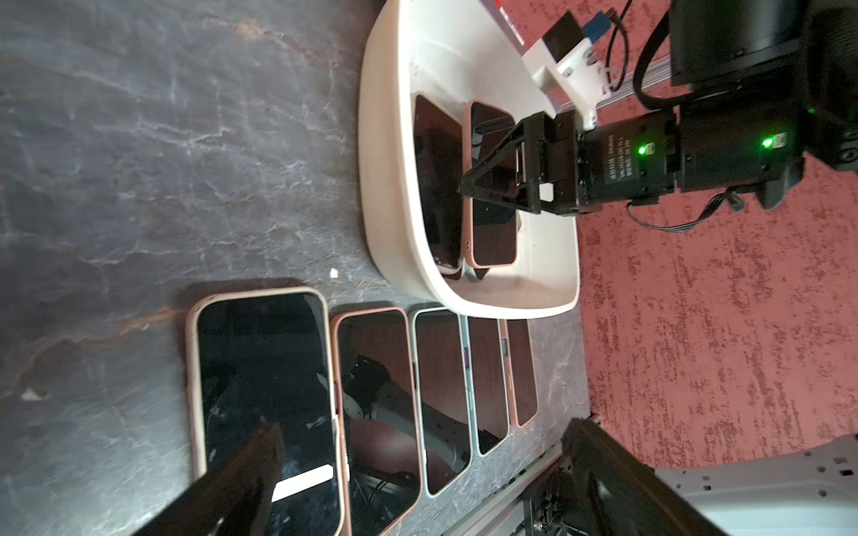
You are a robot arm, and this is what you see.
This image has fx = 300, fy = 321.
The in-plane displacement between the gripper axis and the box at (x=371, y=162) amounts to 4.0 cm to the left and 5.1 cm up.
The forward distance from the fingertips along the approach axis to the box at (x=371, y=162) is 16.7 cm.
